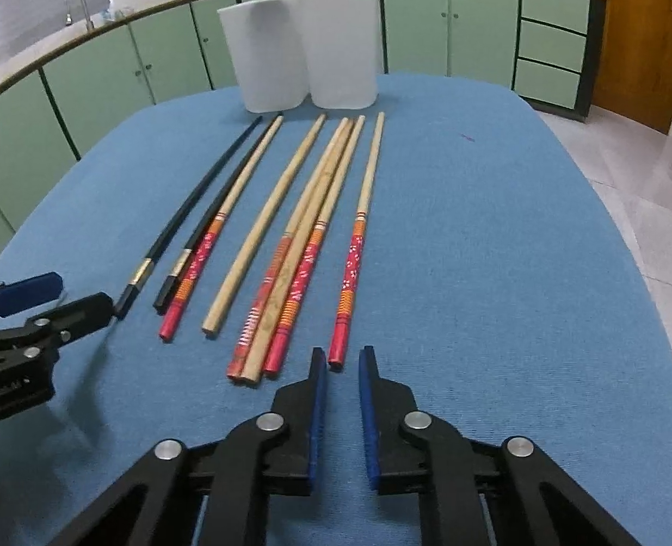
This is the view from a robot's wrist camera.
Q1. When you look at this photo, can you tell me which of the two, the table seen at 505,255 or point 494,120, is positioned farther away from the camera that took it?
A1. Point 494,120 sits farther back.

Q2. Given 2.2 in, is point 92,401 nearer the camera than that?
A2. no

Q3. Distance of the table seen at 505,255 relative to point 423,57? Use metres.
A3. Approximately 1.833 m.

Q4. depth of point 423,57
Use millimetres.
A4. Roughly 1510 mm.

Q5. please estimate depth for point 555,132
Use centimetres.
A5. Approximately 125.6 cm.

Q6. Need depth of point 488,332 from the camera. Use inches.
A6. 5.0 in from the camera.

